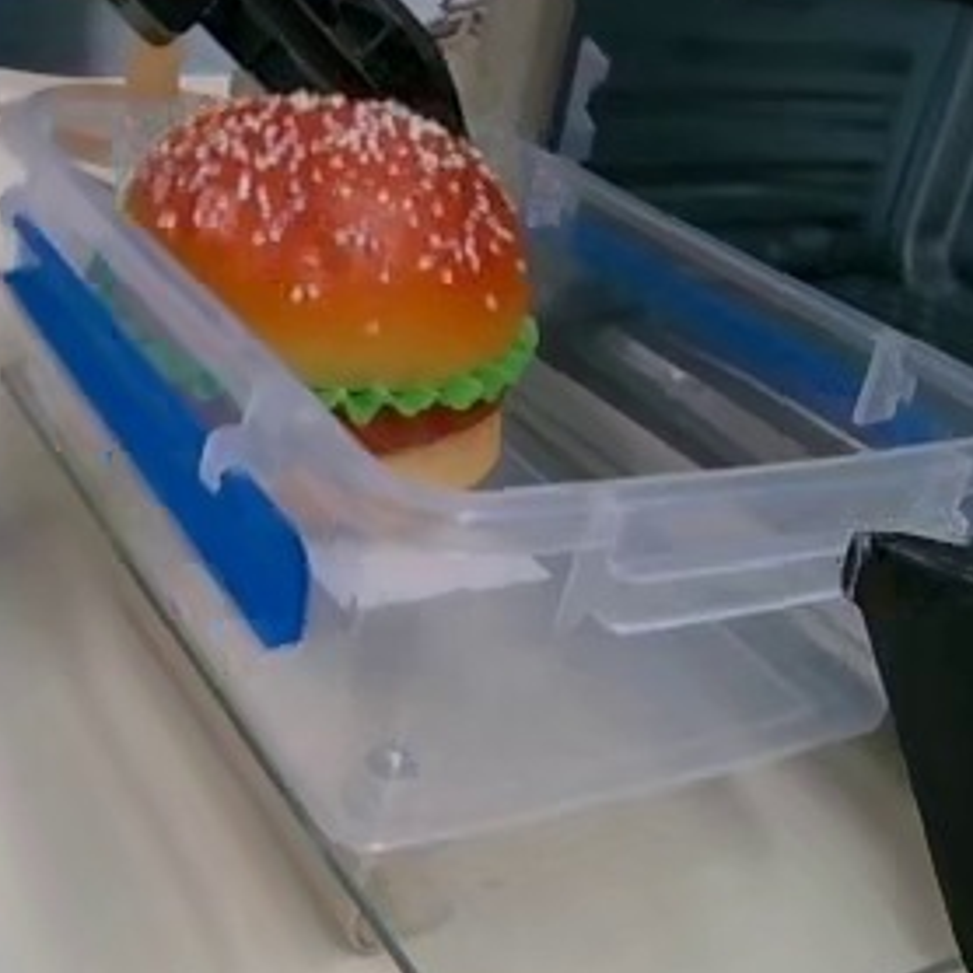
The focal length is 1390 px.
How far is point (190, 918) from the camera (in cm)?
24.2
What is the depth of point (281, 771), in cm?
26.9
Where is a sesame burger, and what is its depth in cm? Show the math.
Pixel: (348, 225)
Opposite edges: (223, 105), (510, 388)
Size in the image = sqrt((510 - 223)^2 + (388 - 105)^2) = 403 px
Physical size ≈ 8.5 cm
Depth = focal length * physical size / size in the image = 1390 * 8.5 / 403 = 29.3 cm
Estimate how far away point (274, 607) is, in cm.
20.8
